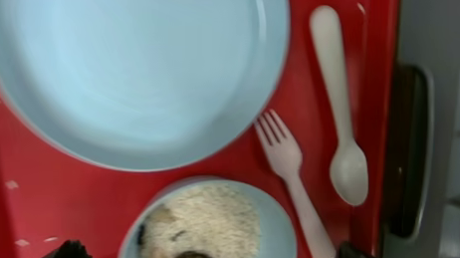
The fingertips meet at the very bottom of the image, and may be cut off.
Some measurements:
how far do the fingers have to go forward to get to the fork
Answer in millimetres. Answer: 147mm.
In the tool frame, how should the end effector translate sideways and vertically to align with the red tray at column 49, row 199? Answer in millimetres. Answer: Left: 113mm, down: 62mm.
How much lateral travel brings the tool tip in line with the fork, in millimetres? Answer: Right: 55mm.
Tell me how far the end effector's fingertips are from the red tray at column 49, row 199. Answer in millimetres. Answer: 171mm.
